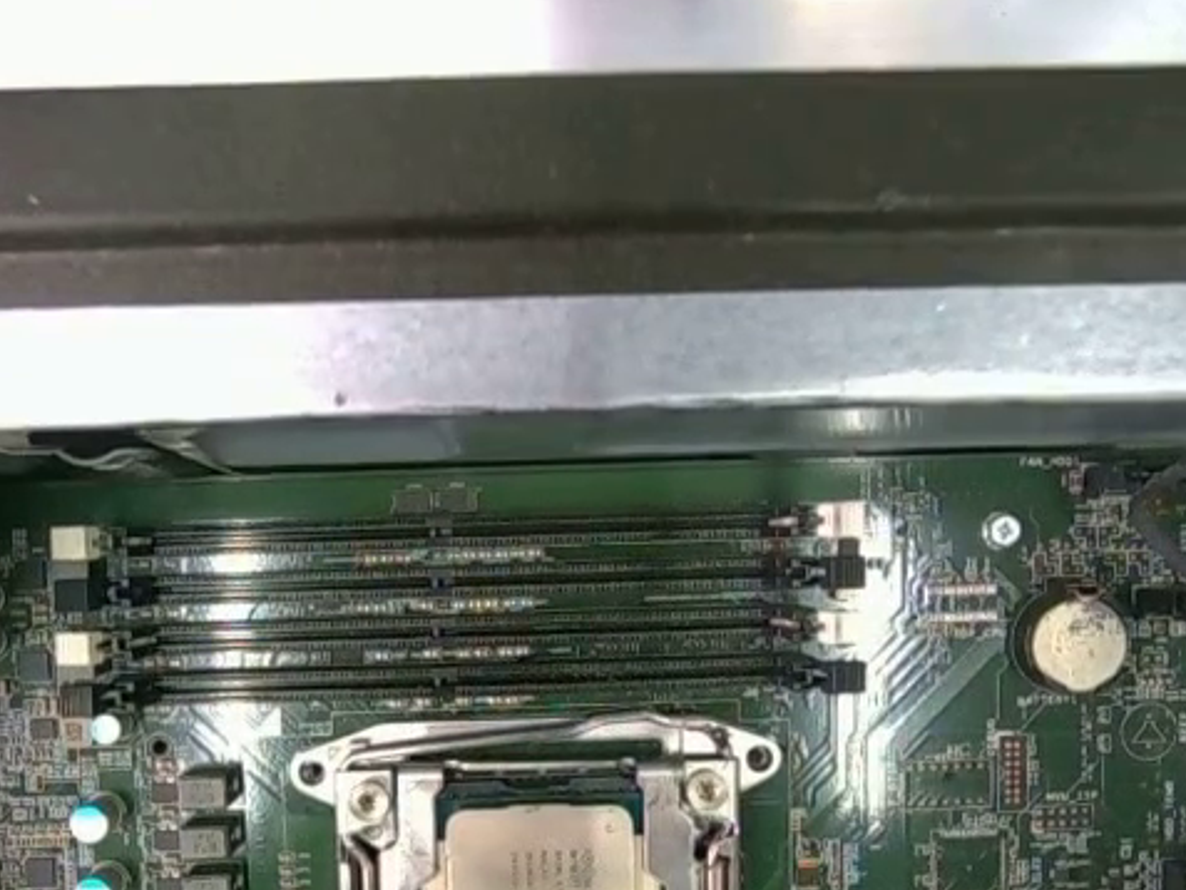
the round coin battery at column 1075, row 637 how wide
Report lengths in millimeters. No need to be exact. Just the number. 22
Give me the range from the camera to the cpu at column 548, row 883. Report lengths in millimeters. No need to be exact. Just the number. 204
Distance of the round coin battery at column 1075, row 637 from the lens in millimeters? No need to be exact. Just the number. 204
